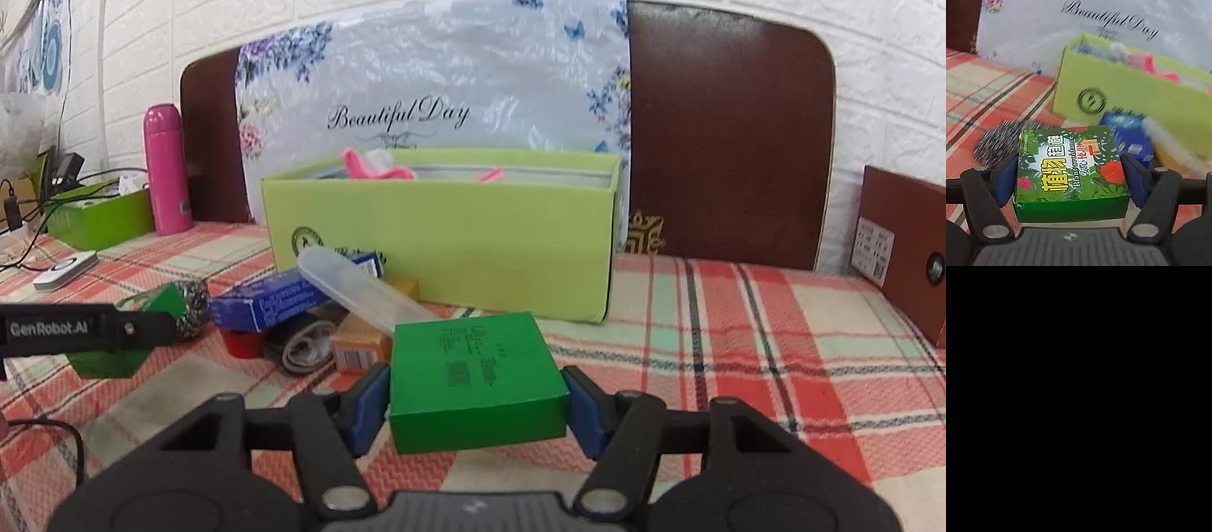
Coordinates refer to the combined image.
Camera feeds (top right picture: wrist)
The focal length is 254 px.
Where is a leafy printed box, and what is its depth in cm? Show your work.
Position in the image: (1071, 170)
Opposite edges: (1017, 178), (1123, 171)
Size in the image = √((1123 - 1017)² + (178 - 171)²) = 106 px
Real size ≈ 5.6 cm
Distance from the camera = focal length · real size / size in the image = 254 · 5.6 / 106 = 13.4 cm
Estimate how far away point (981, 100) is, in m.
0.31
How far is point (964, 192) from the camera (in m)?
0.08
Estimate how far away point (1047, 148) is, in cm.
14.3
